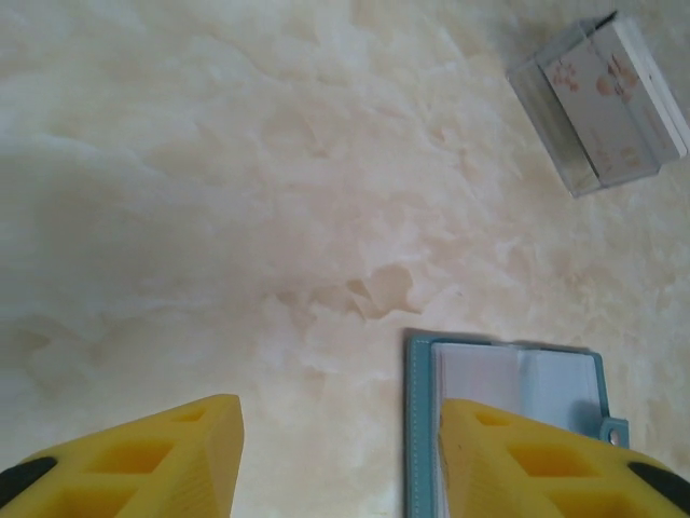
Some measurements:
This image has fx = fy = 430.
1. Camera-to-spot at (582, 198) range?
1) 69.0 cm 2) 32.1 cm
2
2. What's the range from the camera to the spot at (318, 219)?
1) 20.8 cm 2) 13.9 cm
1
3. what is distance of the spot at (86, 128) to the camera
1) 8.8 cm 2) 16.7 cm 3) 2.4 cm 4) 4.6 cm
2
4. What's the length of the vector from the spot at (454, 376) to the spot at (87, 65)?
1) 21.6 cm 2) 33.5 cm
1
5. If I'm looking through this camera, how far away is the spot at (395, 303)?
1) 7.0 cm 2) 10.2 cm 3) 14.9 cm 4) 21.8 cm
4
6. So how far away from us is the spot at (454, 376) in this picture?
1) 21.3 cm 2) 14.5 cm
1
